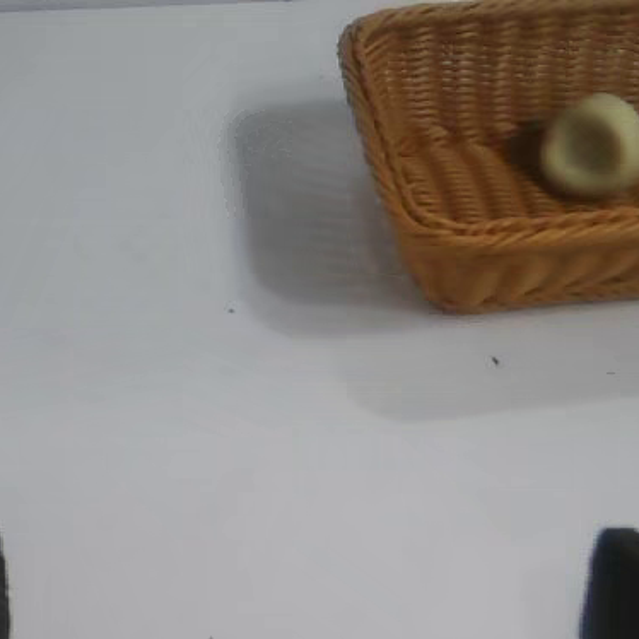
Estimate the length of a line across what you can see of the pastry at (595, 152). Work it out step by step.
Actual span ≈ 5.3 cm
Edge pixels: (569, 108), (619, 192)
Span in pixels = √((619 - 569)² + (192 - 108)²) = 98 px
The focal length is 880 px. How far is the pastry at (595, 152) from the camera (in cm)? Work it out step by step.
Depth = focal length · actual span / span in pixels = 880 · 5.3 / 98 = 47.6 cm
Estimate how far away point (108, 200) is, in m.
0.51
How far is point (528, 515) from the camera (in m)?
0.38
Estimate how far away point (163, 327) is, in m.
0.45
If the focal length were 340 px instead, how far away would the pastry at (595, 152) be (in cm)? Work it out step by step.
Depth = focal length · actual span / span in pixels = 340 · 5.3 / 98 = 18.4 cm
